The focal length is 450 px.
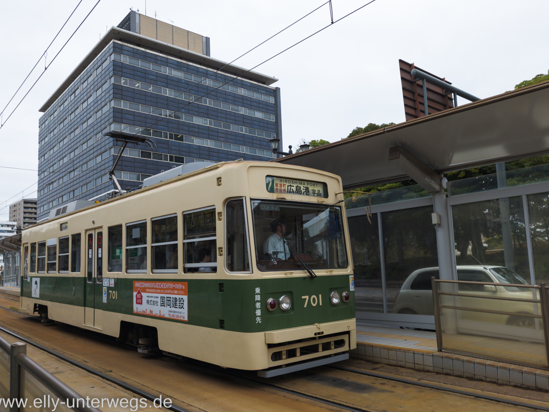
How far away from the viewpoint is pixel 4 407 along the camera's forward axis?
12.4 feet

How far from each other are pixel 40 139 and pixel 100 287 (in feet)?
243

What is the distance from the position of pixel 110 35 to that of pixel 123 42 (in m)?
1.48

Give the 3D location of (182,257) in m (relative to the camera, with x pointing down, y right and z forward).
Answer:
(0.75, -1.35, 6.60)

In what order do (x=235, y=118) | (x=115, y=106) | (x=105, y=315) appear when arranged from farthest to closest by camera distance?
(x=235, y=118)
(x=115, y=106)
(x=105, y=315)

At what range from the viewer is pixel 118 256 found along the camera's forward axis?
329 inches

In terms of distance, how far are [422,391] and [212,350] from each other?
8.85 ft

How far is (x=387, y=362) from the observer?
270 inches

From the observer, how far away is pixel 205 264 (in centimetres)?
617

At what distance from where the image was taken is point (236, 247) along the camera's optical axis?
577 centimetres

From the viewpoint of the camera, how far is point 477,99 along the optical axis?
1146 centimetres

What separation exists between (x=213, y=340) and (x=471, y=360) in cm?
340

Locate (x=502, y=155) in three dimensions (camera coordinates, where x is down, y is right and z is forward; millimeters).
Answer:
(-917, 4155, 8142)

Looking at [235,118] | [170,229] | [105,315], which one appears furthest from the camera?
[235,118]

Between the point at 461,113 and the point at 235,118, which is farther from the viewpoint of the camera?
the point at 235,118

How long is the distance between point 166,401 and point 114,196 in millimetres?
5795

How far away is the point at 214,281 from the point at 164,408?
5.32 ft

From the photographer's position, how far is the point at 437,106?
13.1 meters

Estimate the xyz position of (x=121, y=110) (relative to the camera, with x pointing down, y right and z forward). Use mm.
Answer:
(-10649, -17089, 50475)

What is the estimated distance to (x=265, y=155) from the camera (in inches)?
2639

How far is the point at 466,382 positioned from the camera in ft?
18.9

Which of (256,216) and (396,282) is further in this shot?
(396,282)
